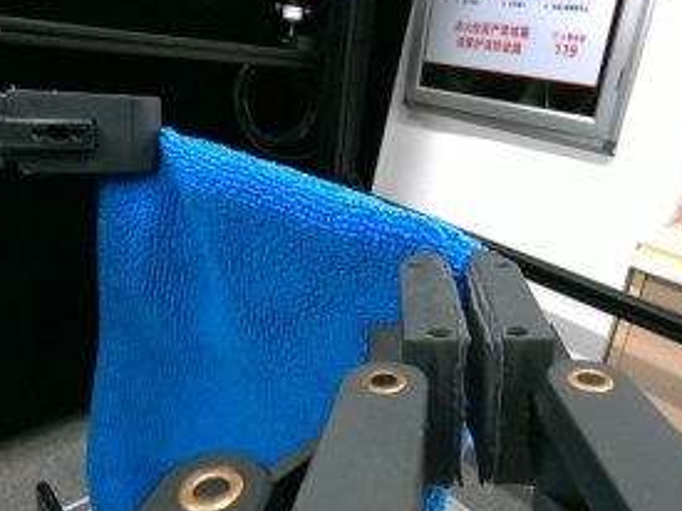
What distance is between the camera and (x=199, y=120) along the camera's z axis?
131.0 centimetres

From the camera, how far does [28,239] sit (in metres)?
1.22

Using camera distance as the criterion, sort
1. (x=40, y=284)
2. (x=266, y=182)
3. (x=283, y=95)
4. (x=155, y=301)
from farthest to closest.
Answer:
(x=283, y=95)
(x=40, y=284)
(x=155, y=301)
(x=266, y=182)

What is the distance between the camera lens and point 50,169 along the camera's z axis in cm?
17.1

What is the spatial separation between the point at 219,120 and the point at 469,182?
655 millimetres

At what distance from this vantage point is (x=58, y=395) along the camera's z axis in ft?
4.58

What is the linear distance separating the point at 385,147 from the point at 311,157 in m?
0.28

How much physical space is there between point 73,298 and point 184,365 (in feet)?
4.14

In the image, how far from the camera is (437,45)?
1.42 meters

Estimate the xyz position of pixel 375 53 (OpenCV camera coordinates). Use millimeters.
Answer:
(87, -487, 1300)

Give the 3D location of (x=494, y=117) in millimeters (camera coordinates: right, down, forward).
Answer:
(388, -347, 1324)

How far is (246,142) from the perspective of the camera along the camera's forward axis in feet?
4.58

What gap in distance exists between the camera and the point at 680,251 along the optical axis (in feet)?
3.58

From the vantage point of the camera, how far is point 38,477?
137.4 cm

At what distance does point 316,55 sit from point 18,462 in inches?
48.57

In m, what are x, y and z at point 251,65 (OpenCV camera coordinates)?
(-0.207, -0.451, 1.317)

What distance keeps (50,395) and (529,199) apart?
4.145 ft

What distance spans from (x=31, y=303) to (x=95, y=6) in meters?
0.65

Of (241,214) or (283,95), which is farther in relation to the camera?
(283,95)

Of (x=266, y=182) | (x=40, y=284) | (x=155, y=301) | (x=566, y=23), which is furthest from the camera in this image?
(x=40, y=284)

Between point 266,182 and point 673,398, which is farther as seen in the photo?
point 673,398

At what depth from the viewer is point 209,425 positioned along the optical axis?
0.669ft
